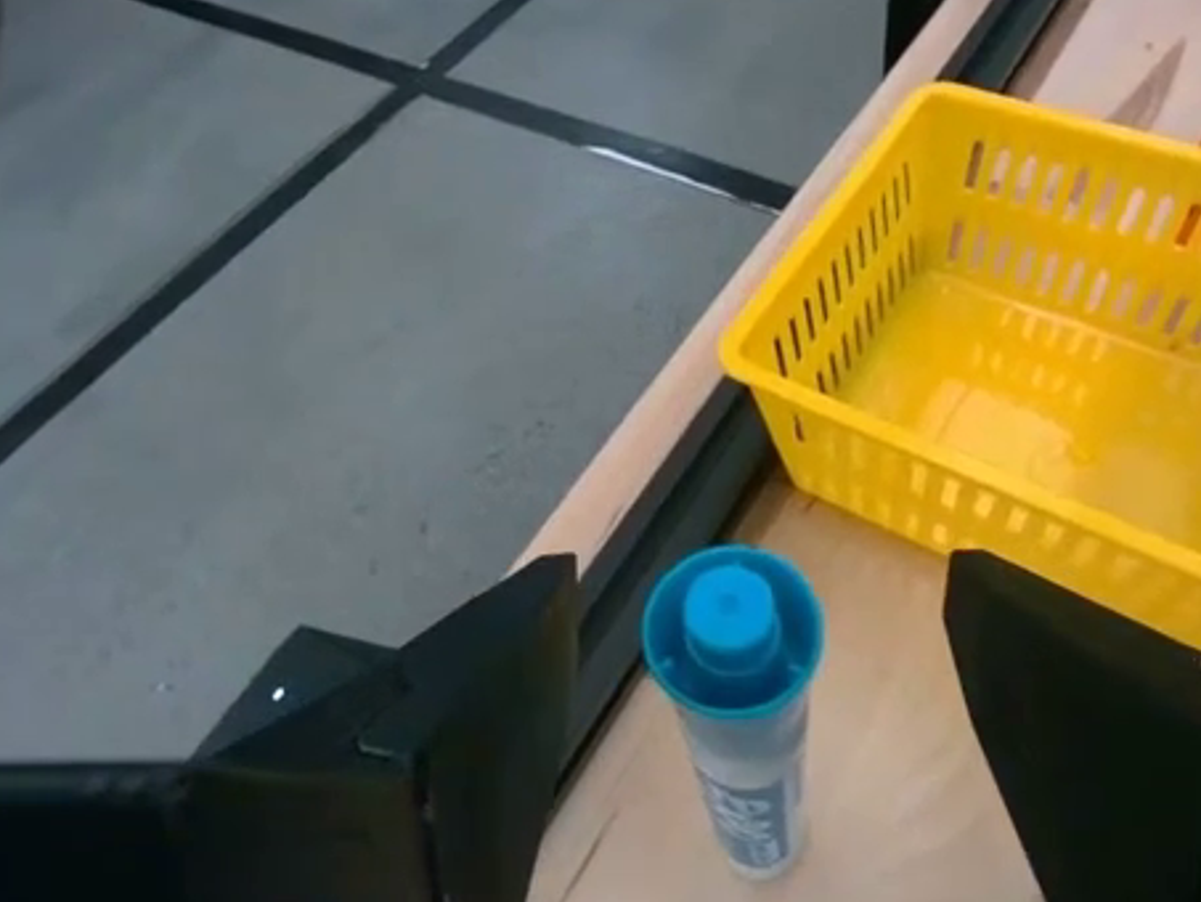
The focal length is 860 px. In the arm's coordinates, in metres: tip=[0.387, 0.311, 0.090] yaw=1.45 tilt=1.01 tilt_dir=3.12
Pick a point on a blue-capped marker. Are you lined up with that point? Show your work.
Blue-capped marker: at (730, 704)
Spot straight below the gripper: (812, 799)
Offset right in the image ~ -0.004 m
Offset up in the image ~ -0.020 m (as if seen from straight overhead; perspective puts the point's pixel above the landing spot)
Image right, in the arm's axes = (cos(yaw), sin(yaw)) = (cos(1.45), sin(1.45)) = (0.121, 0.993)
Image up, in the arm's axes = (-sin(yaw), cos(yaw)) = (-0.993, 0.121)
Move = offset right * image right + offset up * image up = -0.004 * (0.121, 0.993) + (-0.020) * (-0.993, 0.121) = (0.019, -0.006) m
Goal = tip + move = (0.387, 0.311) + (0.019, -0.006) = (0.406, 0.305) m
Distance to move = sqrt(0.019**2 + (-0.006)**2) = 0.01992 m
Lined up (within 0.02 m)? 0.01992 < 0.02, so yes
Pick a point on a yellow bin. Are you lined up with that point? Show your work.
Yellow bin: at (1112, 396)
Spot straight below the gripper: (812, 799)
Offset right in the image ~ 0.089 m
Offset up in the image ~ 0.098 m
Image right, in the arm's axes = (cos(yaw), sin(yaw)) = (cos(1.45), sin(1.45)) = (0.121, 0.993)
Image up, in the arm's axes = (-sin(yaw), cos(yaw)) = (-0.993, 0.121)
Move = offset right * image right + offset up * image up = 0.089 * (0.121, 0.993) + 0.098 * (-0.993, 0.121) = (-0.087, 0.100) m
Goal = tip + move = (0.387, 0.311) + (-0.087, 0.100) = (0.300, 0.411) m
Distance to move = sqrt((-0.087)**2 + 0.100**2) = 0.133 m
Lined up (within 0.02 m)? 0.133 >= 0.02, so no
